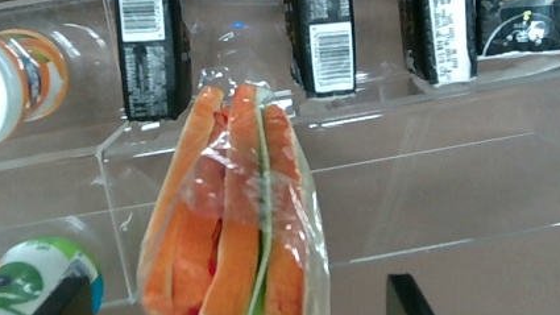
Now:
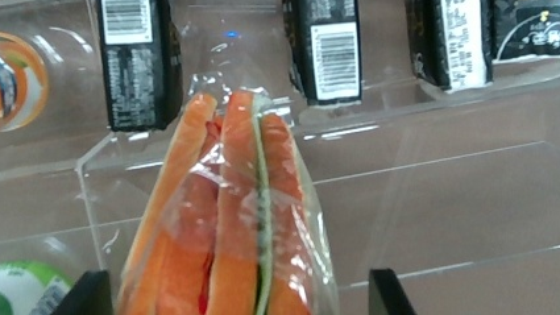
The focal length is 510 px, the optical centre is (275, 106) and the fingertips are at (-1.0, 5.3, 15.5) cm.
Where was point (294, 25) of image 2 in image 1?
[294, 24]
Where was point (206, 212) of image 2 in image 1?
[215, 187]
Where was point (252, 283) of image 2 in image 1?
[254, 249]
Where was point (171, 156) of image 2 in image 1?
[183, 142]
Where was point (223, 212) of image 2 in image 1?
[229, 188]
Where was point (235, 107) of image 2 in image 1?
[240, 99]
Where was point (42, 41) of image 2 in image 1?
[61, 37]
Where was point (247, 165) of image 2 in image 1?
[250, 150]
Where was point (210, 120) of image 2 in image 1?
[217, 111]
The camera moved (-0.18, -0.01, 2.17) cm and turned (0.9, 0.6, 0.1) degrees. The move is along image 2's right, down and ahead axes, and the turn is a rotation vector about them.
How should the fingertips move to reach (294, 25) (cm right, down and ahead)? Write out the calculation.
Match in image 1: (294, 24)
Lens distortion: small
With the camera's turn undone = (294, 24) rotated by (-0.9, -0.6, -0.1) degrees = (288, 32)
Parallax in y = 32 - 25 = 7 px, too small to triangulate
Depth by eye ≈ 22.6 cm
Right of the camera = (x - centre x) * depth / focal length = (294 - 275) * 22.6 / 510 = 0.8 cm
Down from the camera = (y - centre y) * depth / focal length = (25 - 106) * 22.6 / 510 = -3.6 cm
Offset = (right, down, depth) - fingertips = (0.8, -3.6, 22.6) - (-1.0, 5.3, 15.5) = (1.8, -8.9, 7.1) cm
Is that point where the fingertips would close? no
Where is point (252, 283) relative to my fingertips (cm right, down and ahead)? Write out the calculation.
Match in image 1: (254, 249)
Lens distortion: small
With the camera's turn undone = (254, 249) rotated by (-0.9, -0.6, -0.1) degrees = (249, 258)
Parallax in y = 258 - 283 = -25 px
Pixels from centre = 258 - 106 = 152 px
Depth = (focal length * move down - pixels from centre * move ahead) / parallax = (510 * (-0.01) - 152 * 2.17) / (-25) = (-5.1 - 329.84) / (-25) = -334.94 / (-25) = 13.4 cm
Right of the camera = (x - centre x) * depth / focal length = (252 - 275) * 13.4 / 510 = -0.6 cm
Down from the camera = (y - centre y) * depth / focal length = (283 - 106) * 13.4 / 510 = 4.7 cm
Offset = (right, down, depth) - fingertips = (-0.6, 4.7, 13.4) - (-1.0, 5.3, 15.5) = (0.4, -0.6, -2.1) cm
Is that point where the fingertips would close? yes
